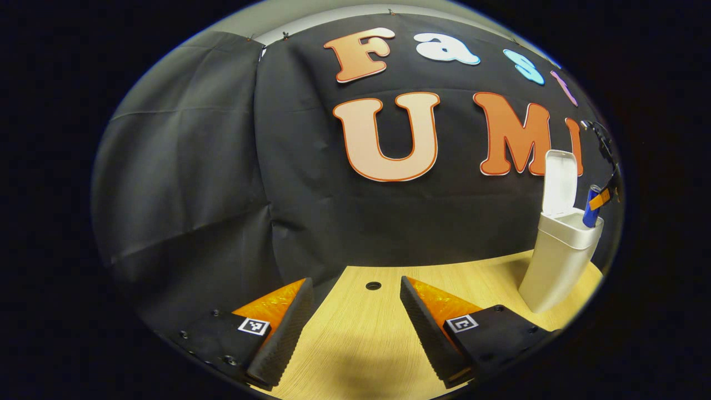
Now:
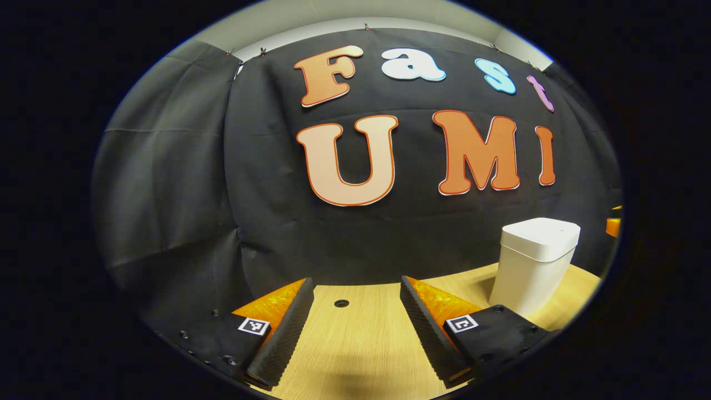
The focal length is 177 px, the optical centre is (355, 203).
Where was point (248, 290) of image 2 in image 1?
[277, 272]
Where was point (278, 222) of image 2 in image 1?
[313, 199]
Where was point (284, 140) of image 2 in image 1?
[318, 115]
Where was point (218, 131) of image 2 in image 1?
[247, 107]
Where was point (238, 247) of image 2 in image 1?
[269, 225]
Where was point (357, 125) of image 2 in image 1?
[398, 101]
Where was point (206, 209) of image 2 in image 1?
[236, 185]
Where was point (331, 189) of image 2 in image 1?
[370, 164]
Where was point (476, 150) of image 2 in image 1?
[516, 133]
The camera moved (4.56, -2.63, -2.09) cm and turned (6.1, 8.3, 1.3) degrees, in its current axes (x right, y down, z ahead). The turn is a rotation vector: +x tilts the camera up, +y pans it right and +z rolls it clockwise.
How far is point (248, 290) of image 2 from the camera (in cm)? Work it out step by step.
In image 1: (277, 272)
Lens distortion: too large to triangulate
Depth by eye ≈ 46.4 cm
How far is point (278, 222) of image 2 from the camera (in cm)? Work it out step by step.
In image 1: (313, 199)
Lens distortion: small
With the camera's turn undone = (313, 199) rotated by (-6.1, -8.3, -1.3) degrees = (285, 219)
Shift in x = 285 - 278 = 7 px, too small to triangulate
Depth by eye ≈ 57.3 cm
